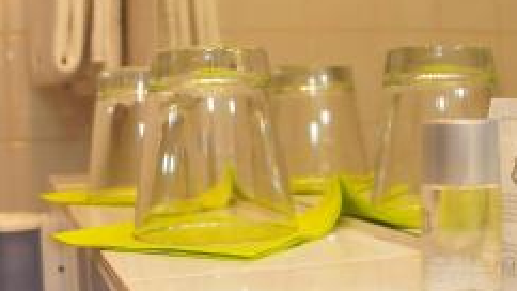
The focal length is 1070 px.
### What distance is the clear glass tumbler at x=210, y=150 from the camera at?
Estimated at 62.7 cm.

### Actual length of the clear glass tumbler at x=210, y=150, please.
My estimate is 11.3 cm.

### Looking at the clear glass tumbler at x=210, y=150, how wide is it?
7.7 cm

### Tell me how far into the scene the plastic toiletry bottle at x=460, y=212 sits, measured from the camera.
That's 45.2 cm.

